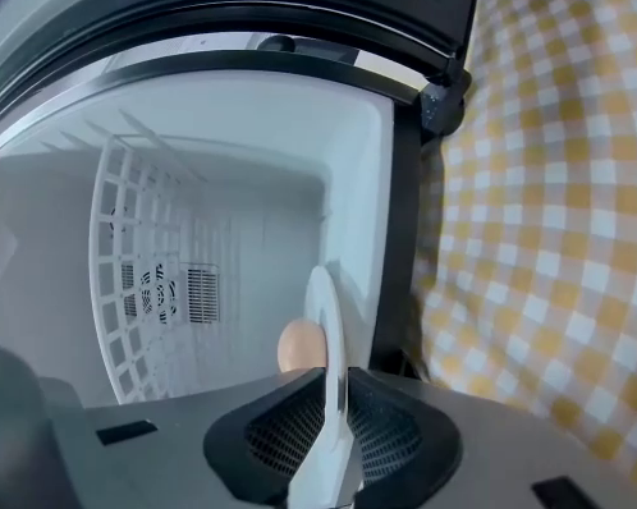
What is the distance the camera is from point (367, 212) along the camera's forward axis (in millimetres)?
112

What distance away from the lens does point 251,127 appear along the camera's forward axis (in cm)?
13.5

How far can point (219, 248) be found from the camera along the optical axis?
286 millimetres

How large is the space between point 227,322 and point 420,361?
28.8cm

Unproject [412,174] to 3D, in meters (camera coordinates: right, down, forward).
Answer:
(0.056, -0.049, 0.106)

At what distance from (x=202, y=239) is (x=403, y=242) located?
28.9 centimetres

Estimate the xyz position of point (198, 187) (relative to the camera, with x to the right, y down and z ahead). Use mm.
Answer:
(-178, -103, 263)

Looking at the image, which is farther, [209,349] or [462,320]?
[209,349]

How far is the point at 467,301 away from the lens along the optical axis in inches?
3.47

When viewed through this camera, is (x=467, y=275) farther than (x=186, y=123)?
No

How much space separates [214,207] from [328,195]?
0.184m

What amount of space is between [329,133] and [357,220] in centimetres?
7.5

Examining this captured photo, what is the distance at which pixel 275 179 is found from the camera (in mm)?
239

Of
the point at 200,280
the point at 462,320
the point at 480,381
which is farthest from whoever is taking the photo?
the point at 200,280

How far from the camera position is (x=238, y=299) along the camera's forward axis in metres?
0.293

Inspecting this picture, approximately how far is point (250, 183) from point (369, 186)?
0.197 metres

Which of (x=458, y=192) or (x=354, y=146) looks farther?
(x=354, y=146)

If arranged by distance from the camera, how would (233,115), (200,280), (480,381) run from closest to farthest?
(480,381) → (233,115) → (200,280)

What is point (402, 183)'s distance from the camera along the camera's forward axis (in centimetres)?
10.5

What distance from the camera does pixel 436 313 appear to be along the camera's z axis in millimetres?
107

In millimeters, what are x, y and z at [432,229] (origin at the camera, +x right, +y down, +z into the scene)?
(80, -19, 123)

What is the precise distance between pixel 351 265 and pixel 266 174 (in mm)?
162

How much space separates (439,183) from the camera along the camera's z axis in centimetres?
11.9
